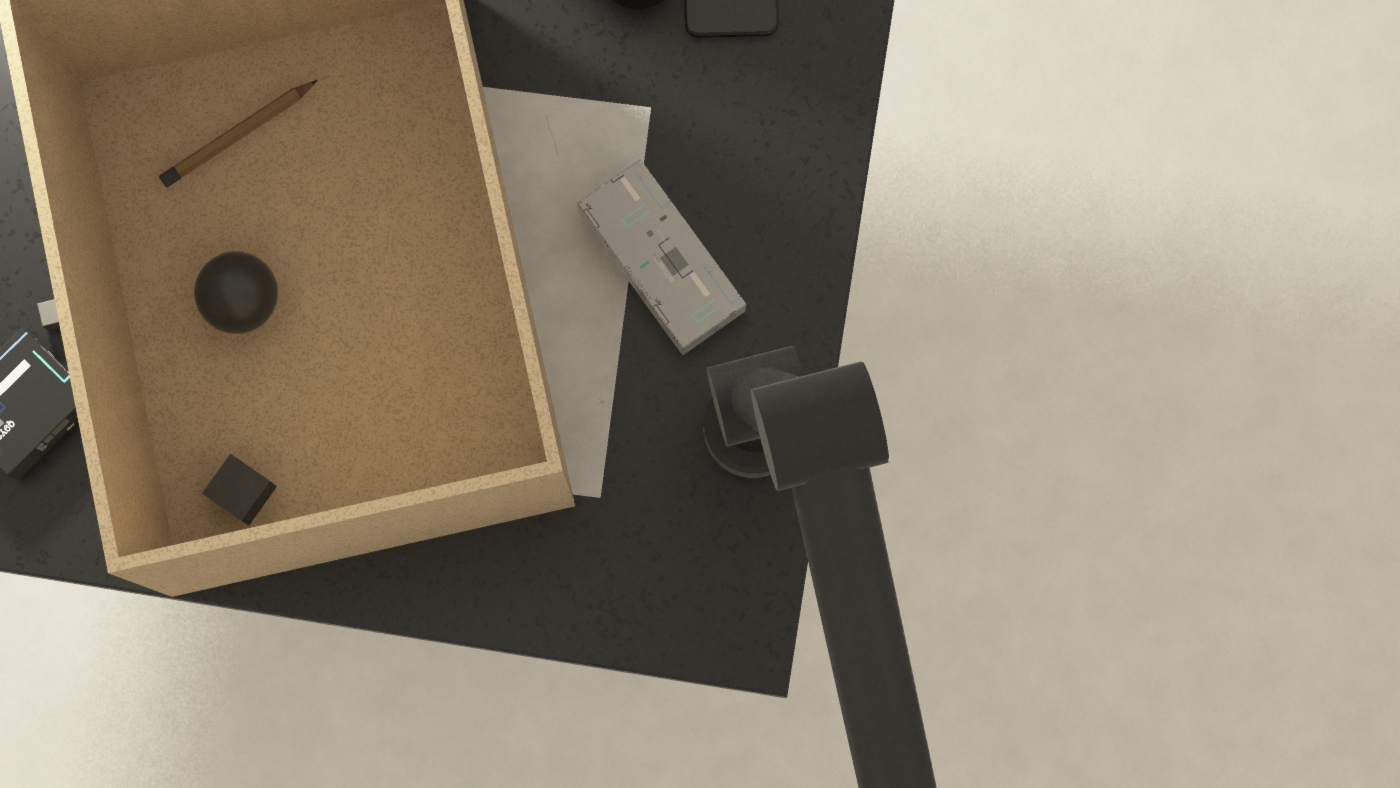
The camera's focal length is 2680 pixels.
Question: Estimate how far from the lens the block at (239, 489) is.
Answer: The block at (239, 489) sits about 192 cm away.

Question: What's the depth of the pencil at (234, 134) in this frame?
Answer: 198 cm from the camera.

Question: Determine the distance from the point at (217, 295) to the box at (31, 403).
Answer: Around 16 cm, point to point.

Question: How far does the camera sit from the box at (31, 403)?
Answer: The camera is 193 cm from the box at (31, 403).

